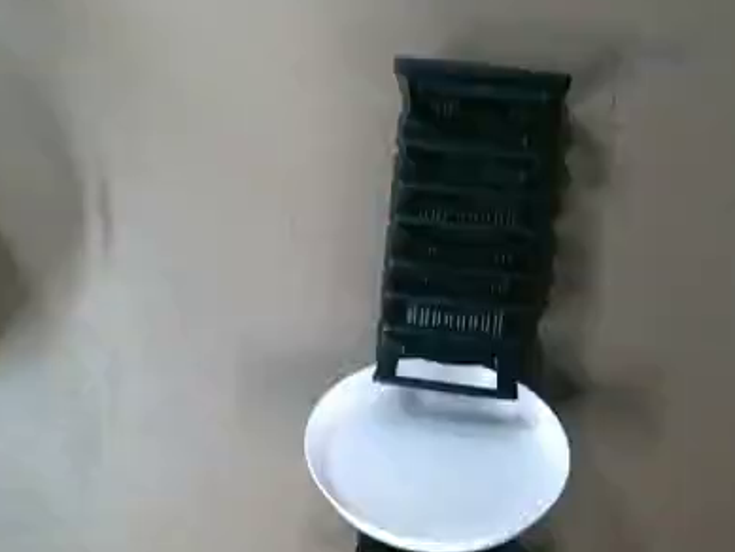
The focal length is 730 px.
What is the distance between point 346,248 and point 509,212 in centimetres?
13.4

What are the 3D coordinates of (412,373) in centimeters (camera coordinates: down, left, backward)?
(7.4, -3.5, -54.9)

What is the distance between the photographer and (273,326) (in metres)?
0.61

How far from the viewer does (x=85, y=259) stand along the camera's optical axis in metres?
0.63

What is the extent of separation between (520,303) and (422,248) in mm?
84

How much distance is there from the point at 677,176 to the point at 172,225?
400mm

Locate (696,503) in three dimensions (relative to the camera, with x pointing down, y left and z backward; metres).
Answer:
(0.187, -0.271, -0.566)

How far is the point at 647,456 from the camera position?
0.57 metres

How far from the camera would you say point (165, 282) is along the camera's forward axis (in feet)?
2.03

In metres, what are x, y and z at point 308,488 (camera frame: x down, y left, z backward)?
(0.181, 0.050, -0.613)

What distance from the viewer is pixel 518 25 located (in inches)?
22.13

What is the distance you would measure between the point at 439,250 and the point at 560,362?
13.6 centimetres

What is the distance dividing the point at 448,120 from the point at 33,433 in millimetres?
440

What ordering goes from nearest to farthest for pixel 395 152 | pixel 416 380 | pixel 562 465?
pixel 562 465
pixel 416 380
pixel 395 152

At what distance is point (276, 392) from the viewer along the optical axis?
2.004 feet

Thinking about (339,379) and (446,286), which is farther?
(339,379)

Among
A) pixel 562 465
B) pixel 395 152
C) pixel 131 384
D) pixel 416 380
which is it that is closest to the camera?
pixel 562 465

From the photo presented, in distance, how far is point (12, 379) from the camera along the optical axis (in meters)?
0.64

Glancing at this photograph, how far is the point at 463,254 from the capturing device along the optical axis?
547mm

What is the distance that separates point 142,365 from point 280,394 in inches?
4.68

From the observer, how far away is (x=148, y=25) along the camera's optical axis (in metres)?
0.60

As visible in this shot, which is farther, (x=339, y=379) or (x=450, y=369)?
(x=339, y=379)

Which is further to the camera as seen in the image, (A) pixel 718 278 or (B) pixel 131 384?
(B) pixel 131 384
